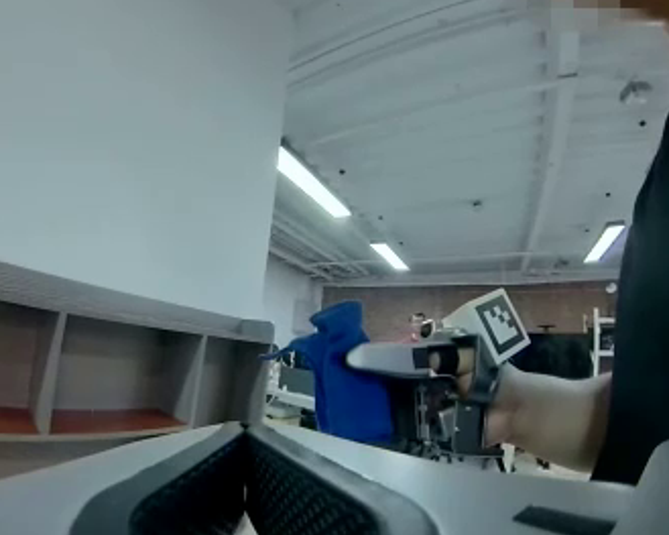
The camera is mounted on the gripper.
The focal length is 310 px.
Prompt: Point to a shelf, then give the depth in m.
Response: (37,367), 0.35m

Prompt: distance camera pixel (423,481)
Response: ~0.08m

